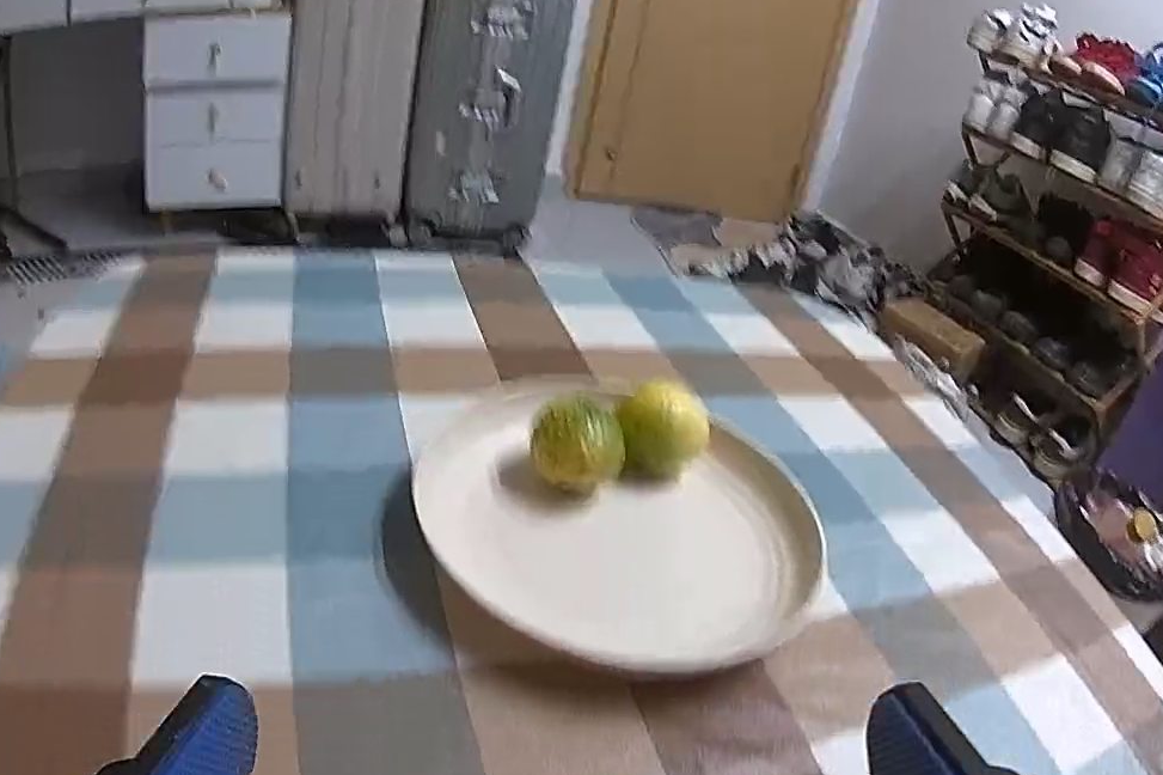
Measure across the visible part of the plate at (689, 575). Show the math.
Physical span ≈ 19.7 cm
Edges: (414, 469), (818, 591)
Span in the image = √((818 - 414)² + (591 - 469)²) = 422 px
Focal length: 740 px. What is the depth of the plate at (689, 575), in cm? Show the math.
Depth = focal length · physical span / span in the image = 740 · 19.7 / 422 = 34.5 cm
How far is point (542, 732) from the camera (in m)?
0.271
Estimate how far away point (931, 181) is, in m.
2.011
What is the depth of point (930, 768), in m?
0.086
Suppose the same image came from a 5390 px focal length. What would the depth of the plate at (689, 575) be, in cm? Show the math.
Depth = focal length · physical span / span in the image = 5390 · 19.7 / 422 = 251.6 cm
